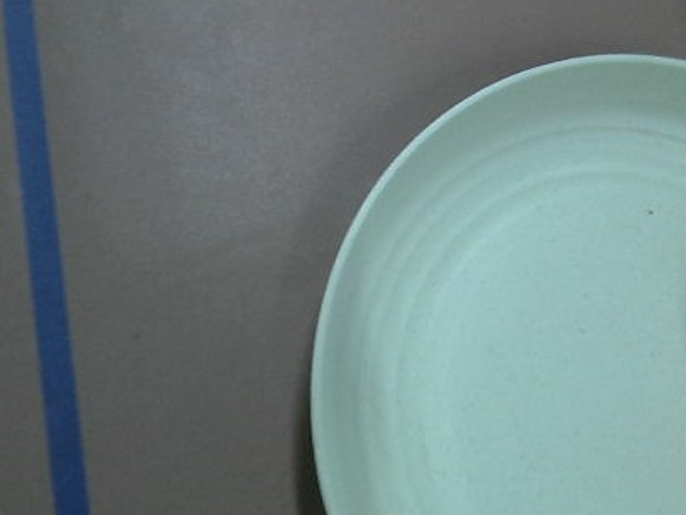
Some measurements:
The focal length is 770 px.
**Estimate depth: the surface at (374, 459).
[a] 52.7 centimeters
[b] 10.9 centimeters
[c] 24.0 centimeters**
c

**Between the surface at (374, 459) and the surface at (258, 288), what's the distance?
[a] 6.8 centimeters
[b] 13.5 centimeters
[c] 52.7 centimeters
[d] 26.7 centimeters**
a

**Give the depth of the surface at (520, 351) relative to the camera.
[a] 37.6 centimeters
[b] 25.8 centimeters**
b

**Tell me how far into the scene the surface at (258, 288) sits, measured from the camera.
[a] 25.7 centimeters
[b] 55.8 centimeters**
a

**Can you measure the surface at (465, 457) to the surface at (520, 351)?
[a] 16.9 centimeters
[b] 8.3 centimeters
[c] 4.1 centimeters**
c

